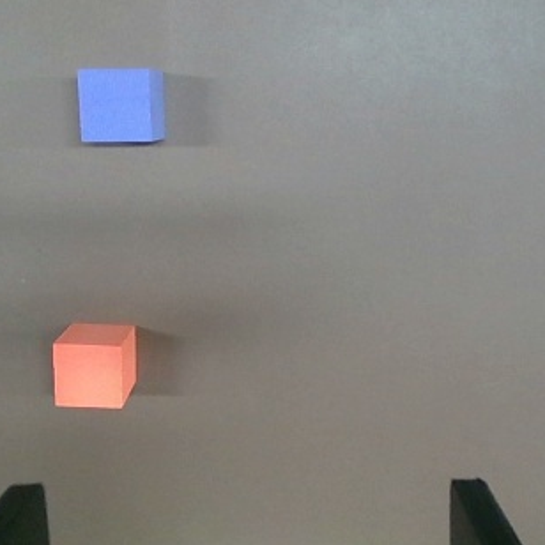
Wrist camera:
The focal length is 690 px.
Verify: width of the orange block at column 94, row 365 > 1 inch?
Yes.

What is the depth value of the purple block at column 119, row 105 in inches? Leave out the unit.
22.3

